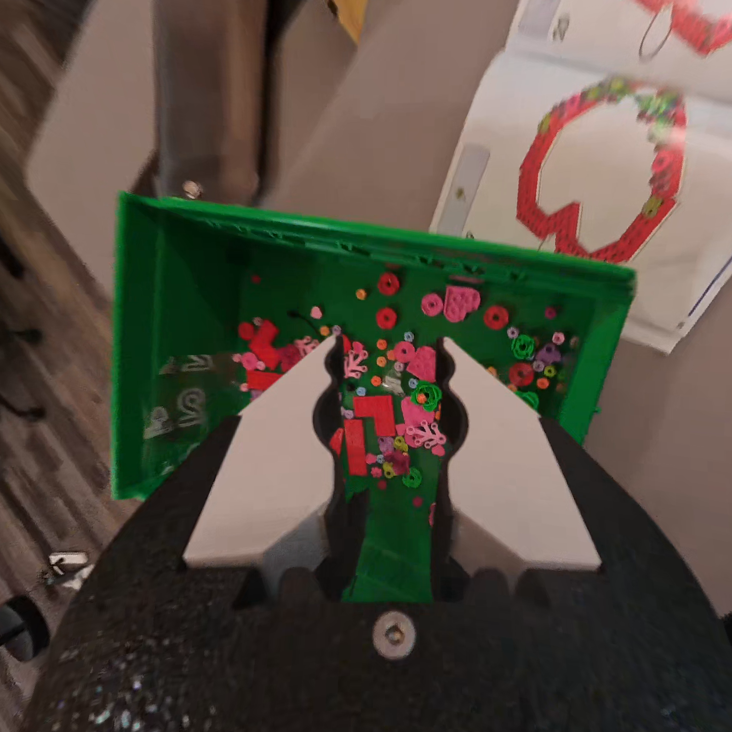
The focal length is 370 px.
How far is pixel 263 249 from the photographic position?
31.9 centimetres

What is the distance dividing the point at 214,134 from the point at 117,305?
0.161 meters

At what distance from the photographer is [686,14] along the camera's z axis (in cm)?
18.8

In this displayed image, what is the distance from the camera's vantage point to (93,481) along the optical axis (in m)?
1.832

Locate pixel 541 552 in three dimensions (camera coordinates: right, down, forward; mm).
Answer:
(30, 32, 61)

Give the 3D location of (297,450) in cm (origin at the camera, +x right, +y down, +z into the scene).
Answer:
(-1.5, 1.9, 8.4)

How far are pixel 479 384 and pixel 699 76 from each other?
23.3cm

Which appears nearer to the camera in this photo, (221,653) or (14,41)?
(221,653)

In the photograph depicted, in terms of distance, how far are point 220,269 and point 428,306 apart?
6.69 inches

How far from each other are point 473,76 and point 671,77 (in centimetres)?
11.1

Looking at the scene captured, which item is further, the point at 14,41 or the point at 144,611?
the point at 14,41

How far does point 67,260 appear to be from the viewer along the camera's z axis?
167.1 centimetres

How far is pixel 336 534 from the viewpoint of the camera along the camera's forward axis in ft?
0.245

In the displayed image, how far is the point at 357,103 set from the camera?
0.898 feet

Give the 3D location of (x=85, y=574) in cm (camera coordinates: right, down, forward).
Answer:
(-143.9, 108.0, 198.2)

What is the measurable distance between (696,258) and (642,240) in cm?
2.9

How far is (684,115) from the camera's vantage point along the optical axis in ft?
0.613

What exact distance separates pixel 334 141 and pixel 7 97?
223.2 centimetres

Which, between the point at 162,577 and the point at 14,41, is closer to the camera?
the point at 162,577

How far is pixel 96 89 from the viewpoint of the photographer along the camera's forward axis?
0.371 m

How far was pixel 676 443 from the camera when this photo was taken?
217mm
